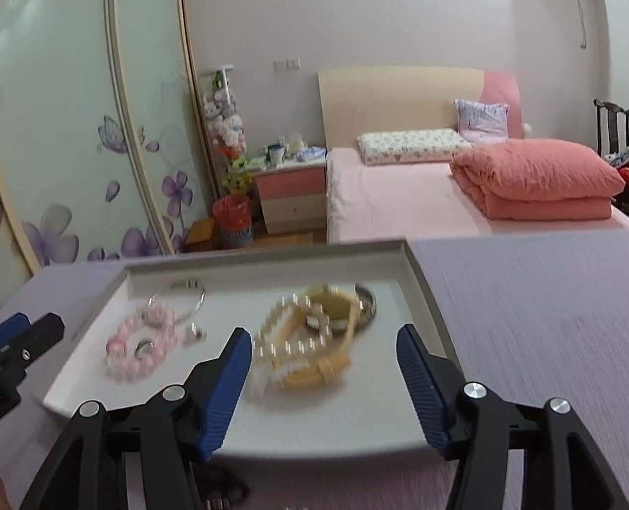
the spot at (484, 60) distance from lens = 1.639 m
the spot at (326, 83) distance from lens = 1.810 m
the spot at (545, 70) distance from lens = 1.574 m
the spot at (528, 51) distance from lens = 1.526 m
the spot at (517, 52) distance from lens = 1.554 m
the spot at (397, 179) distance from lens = 1.428 m
